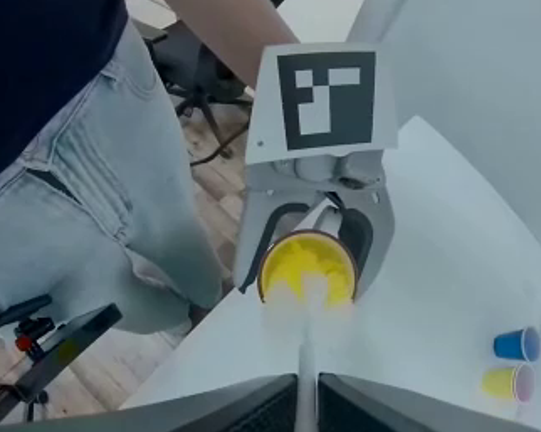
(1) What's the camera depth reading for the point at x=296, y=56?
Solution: Approx. 11.8 cm
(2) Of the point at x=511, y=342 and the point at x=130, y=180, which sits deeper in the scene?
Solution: The point at x=511, y=342
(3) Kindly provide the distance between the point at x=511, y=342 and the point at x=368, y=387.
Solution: Approx. 49.7 cm
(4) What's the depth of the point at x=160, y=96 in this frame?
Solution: Approx. 27.7 cm
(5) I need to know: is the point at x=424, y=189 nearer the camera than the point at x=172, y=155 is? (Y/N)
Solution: N
